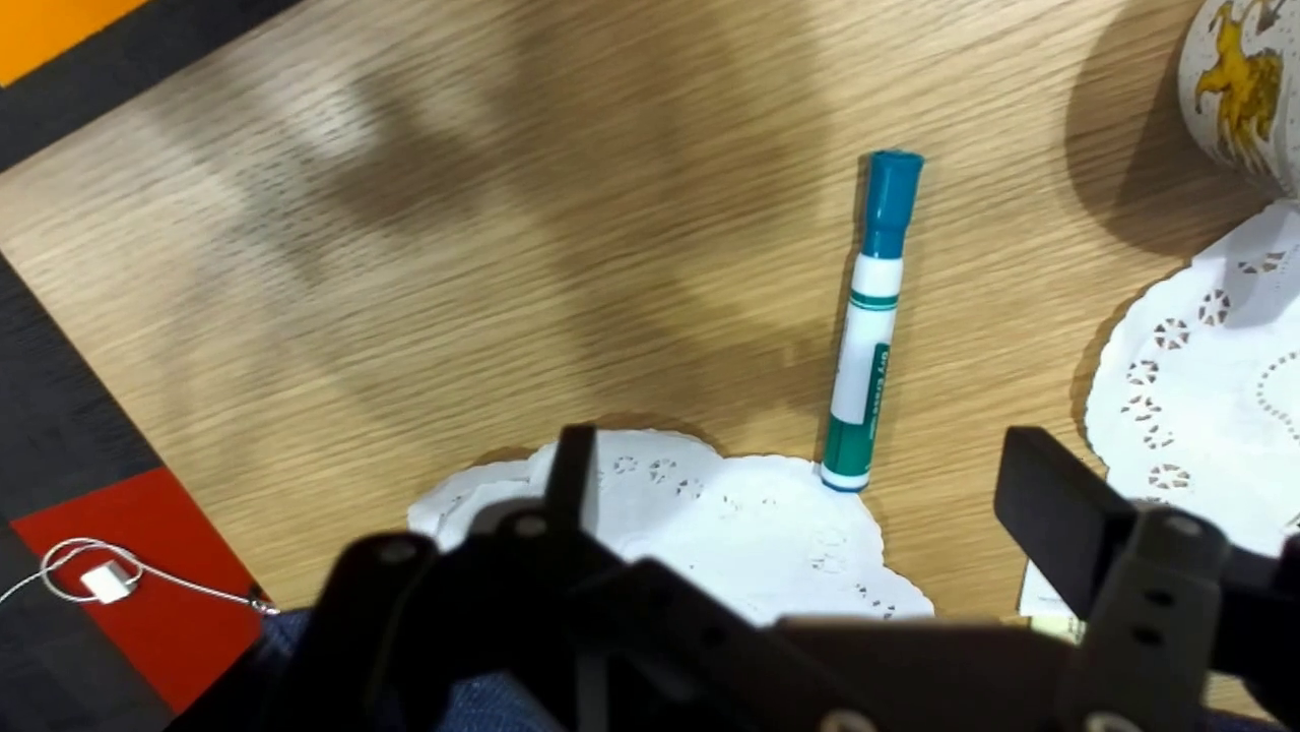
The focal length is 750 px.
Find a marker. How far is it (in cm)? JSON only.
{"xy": [896, 166], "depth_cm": 24.5}
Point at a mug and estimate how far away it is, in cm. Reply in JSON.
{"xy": [1239, 62], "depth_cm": 19.8}
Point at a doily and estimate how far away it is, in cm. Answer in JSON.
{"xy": [774, 542], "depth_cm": 33.0}
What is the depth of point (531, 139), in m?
0.264
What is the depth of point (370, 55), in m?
0.258
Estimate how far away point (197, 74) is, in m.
0.268
